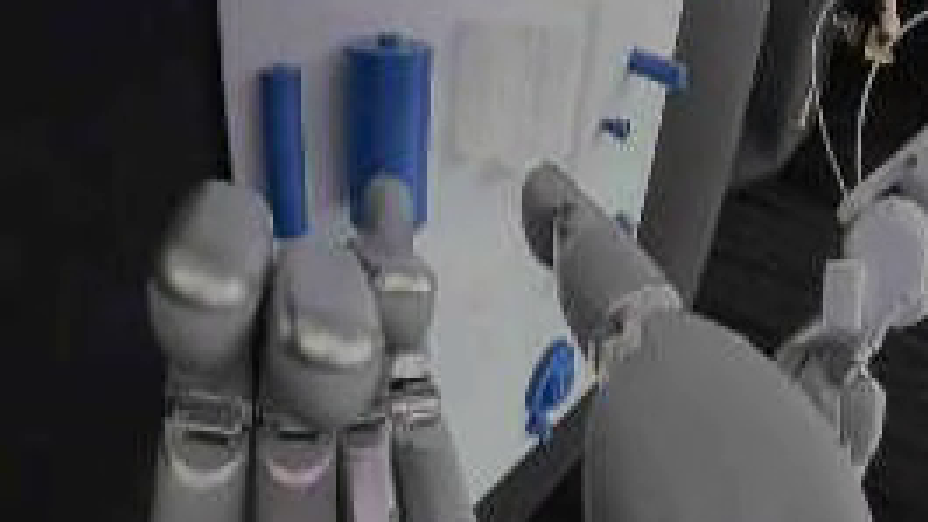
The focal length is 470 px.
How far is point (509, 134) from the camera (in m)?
0.256
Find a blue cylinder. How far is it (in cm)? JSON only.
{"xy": [390, 78], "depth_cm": 15.9}
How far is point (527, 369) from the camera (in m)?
0.379
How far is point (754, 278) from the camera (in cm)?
177.1
